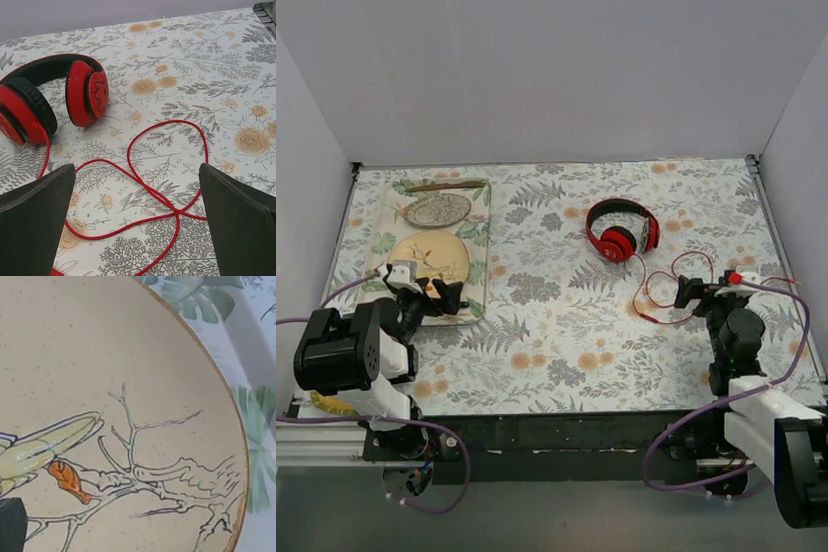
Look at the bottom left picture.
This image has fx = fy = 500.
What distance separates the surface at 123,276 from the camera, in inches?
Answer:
It's 9.4 in away.
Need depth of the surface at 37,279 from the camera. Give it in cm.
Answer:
It's roughly 23.8 cm from the lens.
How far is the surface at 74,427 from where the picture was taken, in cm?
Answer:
Roughly 20.6 cm from the viewpoint.
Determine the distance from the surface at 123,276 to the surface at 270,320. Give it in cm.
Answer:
Approximately 10.5 cm.
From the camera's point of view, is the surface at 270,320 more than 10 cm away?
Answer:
yes
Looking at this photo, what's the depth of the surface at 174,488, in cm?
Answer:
Roughly 19.4 cm.
